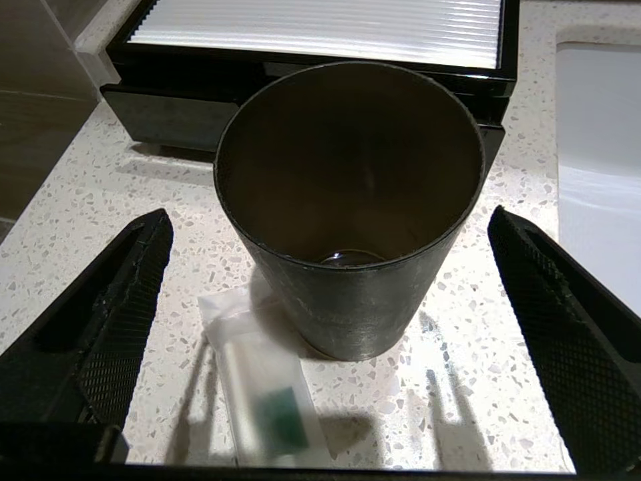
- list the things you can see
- dark cup, clear plastic packet, black box with ribbed top, speckled counter, white basin, gripper fingers
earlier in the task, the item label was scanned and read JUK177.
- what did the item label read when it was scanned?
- JUK177
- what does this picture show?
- a robot gripper's black fingers on either side of a dark cup on a speckled countertop.
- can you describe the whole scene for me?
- a dark, tapered cup stands open on a pale speckled counter, with the gripper's black mesh-textured fingers on either side of it. a clear plastic packet with something white and green lies in front of it, and behind it is a glossy black box-like thing with a ribbed silvery top. part of a white basin shows at the right edge.
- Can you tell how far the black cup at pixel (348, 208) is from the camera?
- 0.192 m.
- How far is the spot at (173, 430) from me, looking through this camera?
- 0.191 m.
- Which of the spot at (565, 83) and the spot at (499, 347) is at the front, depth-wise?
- The spot at (499, 347).
